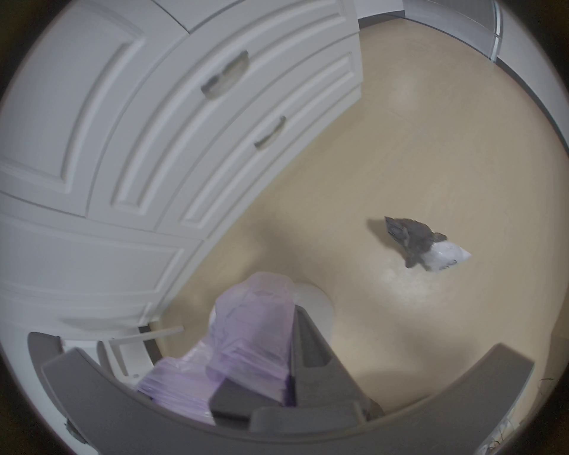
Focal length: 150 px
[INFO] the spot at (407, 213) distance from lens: 345mm.
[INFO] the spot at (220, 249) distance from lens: 575mm.
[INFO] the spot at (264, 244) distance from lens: 499mm.
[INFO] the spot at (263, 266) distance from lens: 487mm.
